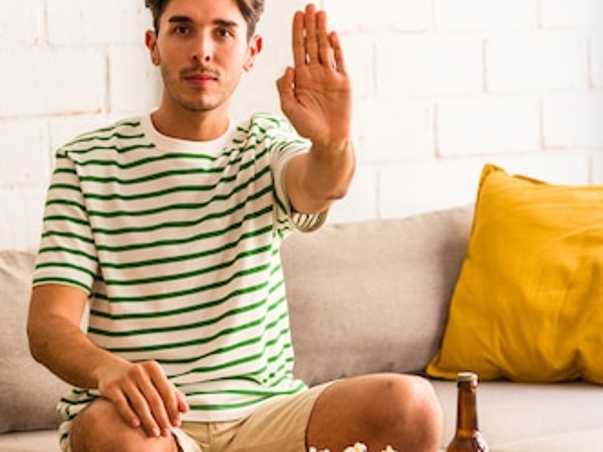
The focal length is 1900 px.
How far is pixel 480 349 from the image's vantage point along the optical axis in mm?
3847

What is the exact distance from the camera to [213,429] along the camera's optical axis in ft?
10.2

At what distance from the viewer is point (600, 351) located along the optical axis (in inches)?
148

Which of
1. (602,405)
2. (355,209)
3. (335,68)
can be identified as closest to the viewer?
(335,68)

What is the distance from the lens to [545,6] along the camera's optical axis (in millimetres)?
4544

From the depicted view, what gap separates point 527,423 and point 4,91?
4.08 ft

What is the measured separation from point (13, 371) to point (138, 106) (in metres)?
0.76

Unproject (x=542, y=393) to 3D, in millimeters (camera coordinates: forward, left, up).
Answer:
(3727, -473, -329)

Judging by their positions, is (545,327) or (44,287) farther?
(545,327)

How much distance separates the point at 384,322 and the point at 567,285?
377mm

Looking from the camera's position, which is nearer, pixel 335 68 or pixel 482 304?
pixel 335 68

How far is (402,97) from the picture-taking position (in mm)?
4349

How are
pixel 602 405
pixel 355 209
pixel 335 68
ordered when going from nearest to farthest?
pixel 335 68, pixel 602 405, pixel 355 209

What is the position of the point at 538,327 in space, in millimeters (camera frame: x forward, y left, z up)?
(3805, -476, -204)

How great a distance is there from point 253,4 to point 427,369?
106cm

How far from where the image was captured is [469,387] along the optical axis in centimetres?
247

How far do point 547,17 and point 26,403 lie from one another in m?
1.73

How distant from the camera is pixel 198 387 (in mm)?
3104

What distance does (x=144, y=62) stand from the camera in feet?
13.1

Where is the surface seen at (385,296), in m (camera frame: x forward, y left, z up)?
(3.87, -0.17, -0.14)

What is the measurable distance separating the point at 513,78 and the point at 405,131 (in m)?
0.33

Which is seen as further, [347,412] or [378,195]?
[378,195]

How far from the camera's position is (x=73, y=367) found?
2.90 m
